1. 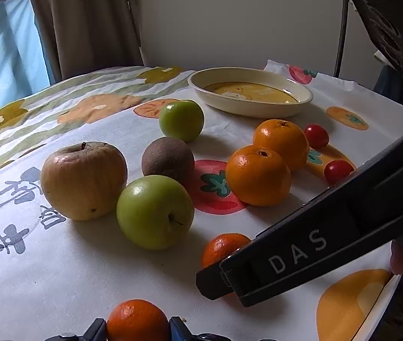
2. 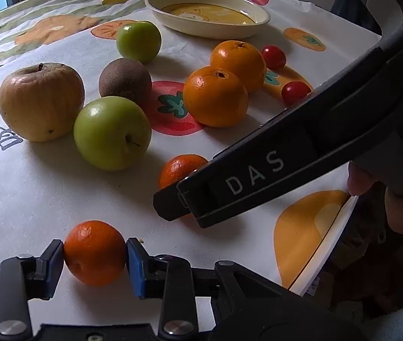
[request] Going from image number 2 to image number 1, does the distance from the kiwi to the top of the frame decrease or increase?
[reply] increase
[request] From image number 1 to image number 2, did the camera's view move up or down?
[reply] down
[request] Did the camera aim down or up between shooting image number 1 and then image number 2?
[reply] down
